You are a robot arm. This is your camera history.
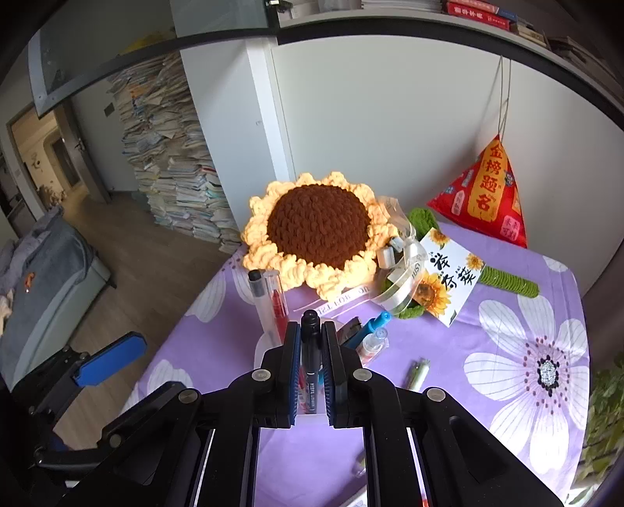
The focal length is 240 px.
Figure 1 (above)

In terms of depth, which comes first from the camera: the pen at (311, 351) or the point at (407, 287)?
the pen at (311, 351)

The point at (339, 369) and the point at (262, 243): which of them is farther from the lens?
the point at (262, 243)

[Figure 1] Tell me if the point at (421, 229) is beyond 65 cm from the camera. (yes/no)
no

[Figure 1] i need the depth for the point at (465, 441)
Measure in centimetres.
4.6 cm

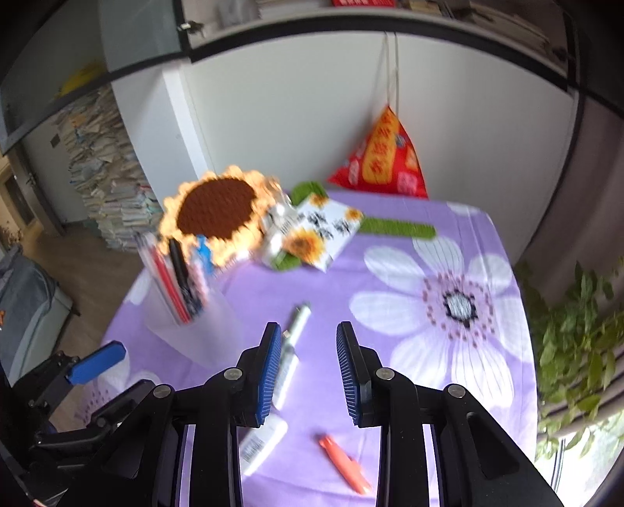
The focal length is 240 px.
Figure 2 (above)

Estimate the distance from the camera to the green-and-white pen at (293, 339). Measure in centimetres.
24.1 cm

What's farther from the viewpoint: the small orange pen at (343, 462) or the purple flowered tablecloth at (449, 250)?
the purple flowered tablecloth

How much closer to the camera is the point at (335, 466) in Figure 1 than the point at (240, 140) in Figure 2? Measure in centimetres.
41.0 cm

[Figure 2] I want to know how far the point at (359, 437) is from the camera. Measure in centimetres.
17.3 cm

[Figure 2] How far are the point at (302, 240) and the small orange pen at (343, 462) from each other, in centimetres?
25.3 cm

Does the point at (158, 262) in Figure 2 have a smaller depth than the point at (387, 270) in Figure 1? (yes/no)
yes

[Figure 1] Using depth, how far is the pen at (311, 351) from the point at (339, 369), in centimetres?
3.5 cm

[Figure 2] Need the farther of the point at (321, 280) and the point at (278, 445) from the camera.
the point at (321, 280)

